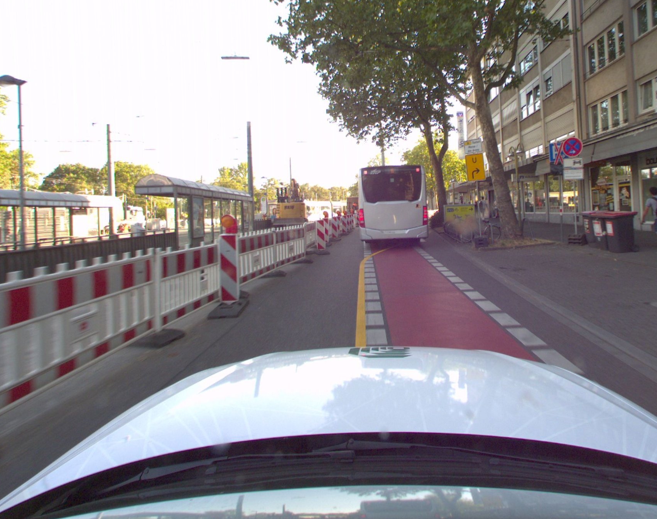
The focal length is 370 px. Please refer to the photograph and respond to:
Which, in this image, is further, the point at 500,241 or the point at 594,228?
the point at 500,241

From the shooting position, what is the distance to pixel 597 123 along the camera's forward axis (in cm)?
1551

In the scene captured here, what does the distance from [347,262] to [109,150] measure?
25.3m

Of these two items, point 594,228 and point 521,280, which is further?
point 594,228

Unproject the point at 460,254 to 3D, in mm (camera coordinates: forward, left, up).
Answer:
(12081, -4429, 174)

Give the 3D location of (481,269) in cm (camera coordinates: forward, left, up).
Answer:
(868, -369, -23)

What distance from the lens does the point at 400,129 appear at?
28.8 m

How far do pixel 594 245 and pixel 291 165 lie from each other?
3980cm

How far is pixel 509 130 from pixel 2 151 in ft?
146

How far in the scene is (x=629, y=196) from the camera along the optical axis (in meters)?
13.5

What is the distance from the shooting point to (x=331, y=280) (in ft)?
26.6

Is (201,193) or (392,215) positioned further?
(201,193)

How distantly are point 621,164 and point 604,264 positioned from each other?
1052cm

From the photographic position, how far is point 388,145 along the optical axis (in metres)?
31.1

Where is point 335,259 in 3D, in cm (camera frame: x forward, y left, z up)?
(1156, -29, 3)

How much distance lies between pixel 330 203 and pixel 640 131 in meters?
54.2

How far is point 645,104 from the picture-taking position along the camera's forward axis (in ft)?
40.0

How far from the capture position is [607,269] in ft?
24.2

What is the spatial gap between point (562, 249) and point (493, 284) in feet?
17.5

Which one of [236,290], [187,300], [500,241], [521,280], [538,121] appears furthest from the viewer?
[538,121]

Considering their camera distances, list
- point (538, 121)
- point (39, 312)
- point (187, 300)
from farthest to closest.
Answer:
point (538, 121) > point (187, 300) > point (39, 312)

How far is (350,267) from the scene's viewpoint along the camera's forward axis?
978 cm

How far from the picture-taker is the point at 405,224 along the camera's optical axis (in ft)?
42.4
